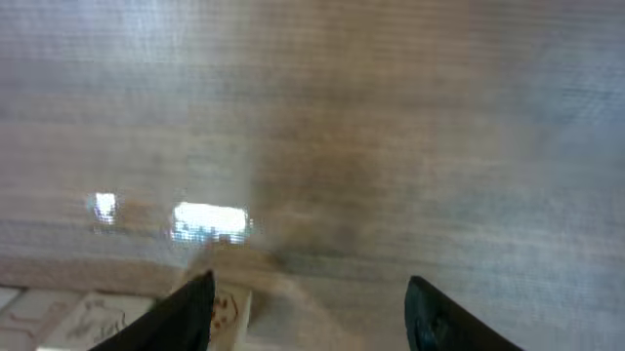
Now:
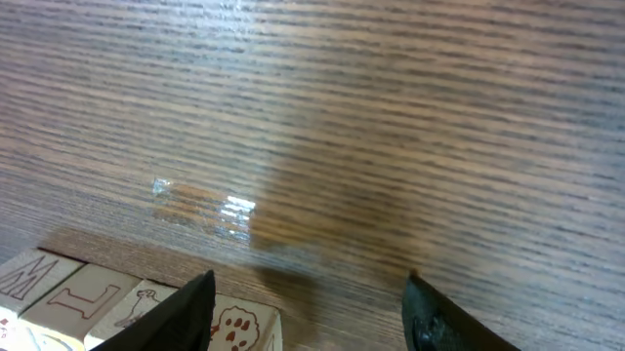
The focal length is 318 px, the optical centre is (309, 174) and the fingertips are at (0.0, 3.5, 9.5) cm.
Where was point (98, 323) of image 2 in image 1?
[48, 337]
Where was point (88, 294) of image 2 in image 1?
[32, 315]
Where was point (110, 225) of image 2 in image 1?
[47, 247]
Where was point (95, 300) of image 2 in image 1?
[40, 319]
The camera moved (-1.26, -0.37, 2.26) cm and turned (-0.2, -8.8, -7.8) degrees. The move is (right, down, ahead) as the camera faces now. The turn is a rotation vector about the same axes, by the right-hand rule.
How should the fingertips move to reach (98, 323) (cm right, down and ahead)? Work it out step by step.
In image 1: (48, 337)
Lens distortion: small
With the camera's turn undone = (48, 337) rotated by (0.2, 8.8, 7.8) degrees = (105, 289)
Parallax in y = 289 - 323 = -34 px
Pixels from centre = 289 - 174 = 115 px
Depth = (focal length * move down - pixels from centre * move ahead) / parallax = (318 * (-0.37) - 115 * 2.26) / (-34) = (-117.66 - 259.9) / (-34) = -377.56 / (-34) = 11.1 cm
Right of the camera: about -7.5 cm
Down from the camera: about 5.3 cm
Offset = (right, down, depth) - fingertips = (-7.5, 5.3, 11.1) - (0.0, 3.5, 9.5) = (-7.5, 1.8, 1.6) cm
Between the fingers? no
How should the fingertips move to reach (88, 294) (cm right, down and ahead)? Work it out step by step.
In image 1: (32, 315)
Lens distortion: small
With the camera's turn undone = (32, 315) rotated by (0.2, 8.8, 7.8) degrees = (95, 267)
Parallax in y = 267 - 294 = -27 px
Pixels from centre = 267 - 174 = 93 px
Depth = (focal length * move down - pixels from centre * move ahead) / parallax = (318 * (-0.37) - 93 * 2.26) / (-27) = (-117.66 - 210.18) / (-27) = -327.84 / (-27) = 12.1 cm
Right of the camera: about -8.5 cm
Down from the camera: about 4.7 cm
Offset = (right, down, depth) - fingertips = (-8.5, 4.7, 12.1) - (0.0, 3.5, 9.5) = (-8.5, 1.2, 2.6) cm
Between the fingers? no
